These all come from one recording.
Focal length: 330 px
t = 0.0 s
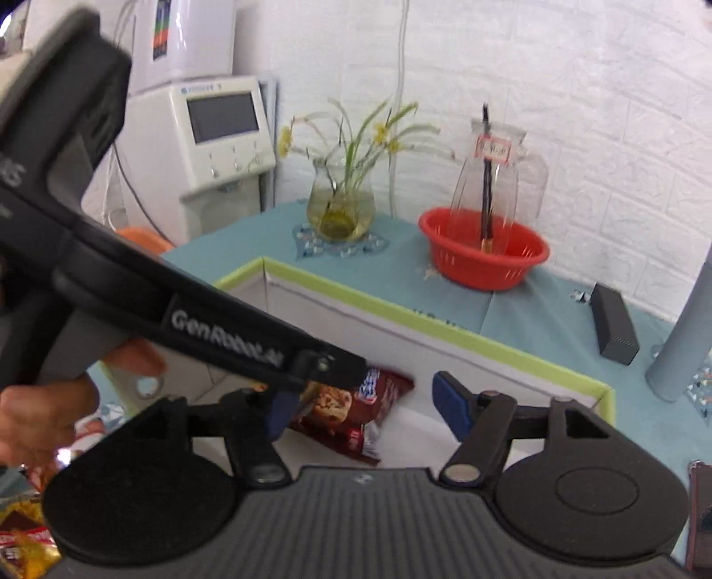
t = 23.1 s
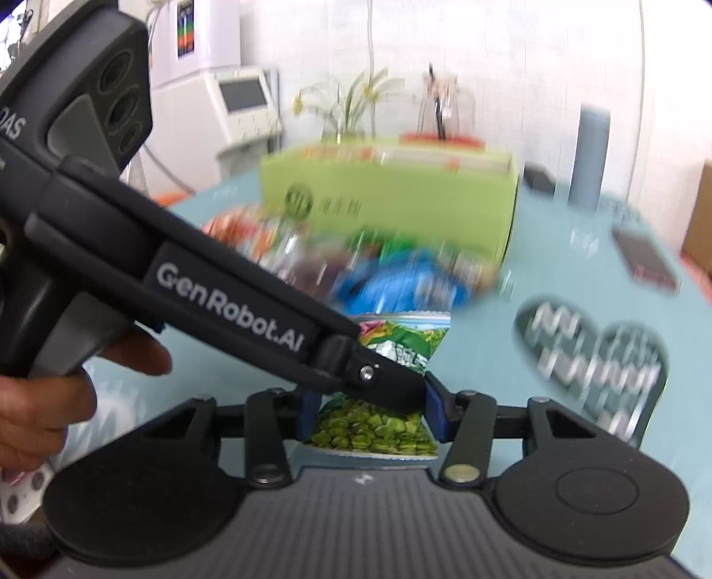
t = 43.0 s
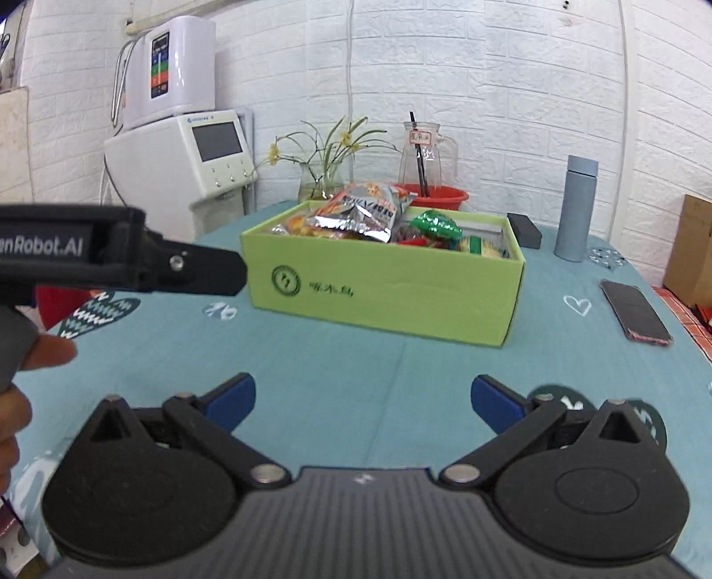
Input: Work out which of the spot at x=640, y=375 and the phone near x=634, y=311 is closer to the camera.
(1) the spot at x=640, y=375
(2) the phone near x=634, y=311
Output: 1
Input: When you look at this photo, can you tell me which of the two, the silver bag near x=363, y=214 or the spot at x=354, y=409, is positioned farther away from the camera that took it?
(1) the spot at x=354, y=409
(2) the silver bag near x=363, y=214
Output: 2
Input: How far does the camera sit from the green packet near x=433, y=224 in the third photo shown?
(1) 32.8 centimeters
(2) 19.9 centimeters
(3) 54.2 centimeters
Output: 1
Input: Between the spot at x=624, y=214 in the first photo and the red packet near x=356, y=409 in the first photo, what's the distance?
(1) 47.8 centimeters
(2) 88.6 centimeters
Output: 1
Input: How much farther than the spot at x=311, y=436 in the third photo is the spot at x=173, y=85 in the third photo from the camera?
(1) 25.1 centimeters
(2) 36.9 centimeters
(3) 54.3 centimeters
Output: 2
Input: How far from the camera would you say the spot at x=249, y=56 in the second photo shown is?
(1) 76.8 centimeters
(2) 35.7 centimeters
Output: 1
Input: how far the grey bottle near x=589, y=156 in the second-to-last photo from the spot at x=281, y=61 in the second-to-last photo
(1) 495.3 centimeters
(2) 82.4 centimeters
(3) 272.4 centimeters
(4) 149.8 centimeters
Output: 2
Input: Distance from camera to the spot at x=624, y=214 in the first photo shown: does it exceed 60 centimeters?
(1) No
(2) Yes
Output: 1
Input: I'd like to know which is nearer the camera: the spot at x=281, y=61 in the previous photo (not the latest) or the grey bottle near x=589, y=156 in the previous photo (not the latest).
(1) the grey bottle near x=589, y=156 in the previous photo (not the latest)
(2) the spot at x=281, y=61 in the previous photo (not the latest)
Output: 1
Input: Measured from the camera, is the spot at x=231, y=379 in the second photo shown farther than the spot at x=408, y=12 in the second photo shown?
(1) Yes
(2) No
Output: 2
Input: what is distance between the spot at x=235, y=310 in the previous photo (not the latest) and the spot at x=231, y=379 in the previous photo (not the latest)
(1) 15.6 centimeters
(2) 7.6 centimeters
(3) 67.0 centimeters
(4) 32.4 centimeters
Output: 1
